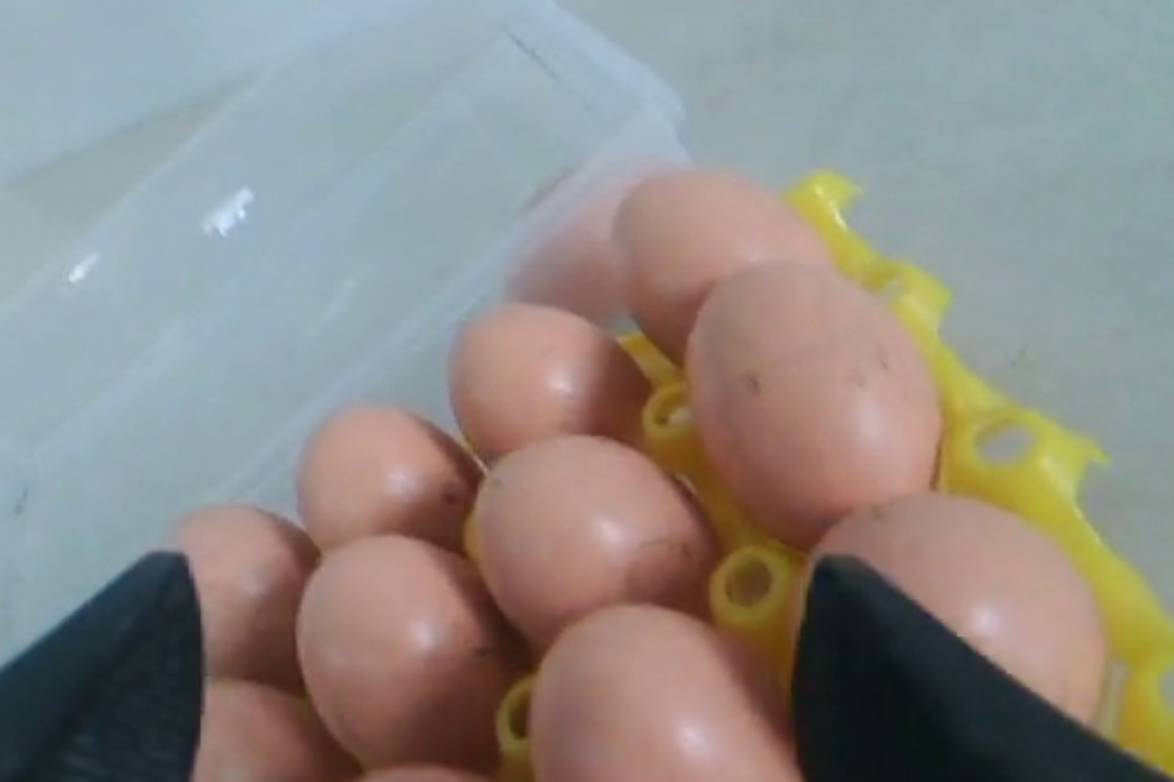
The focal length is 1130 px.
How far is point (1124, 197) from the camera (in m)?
0.267
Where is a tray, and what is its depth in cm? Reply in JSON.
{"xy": [1002, 439], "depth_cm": 19.5}
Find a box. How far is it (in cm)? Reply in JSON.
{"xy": [238, 217], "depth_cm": 53.9}
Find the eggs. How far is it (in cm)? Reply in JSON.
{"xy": [573, 529], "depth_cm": 21.1}
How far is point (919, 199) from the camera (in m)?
0.308
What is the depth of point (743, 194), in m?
0.250
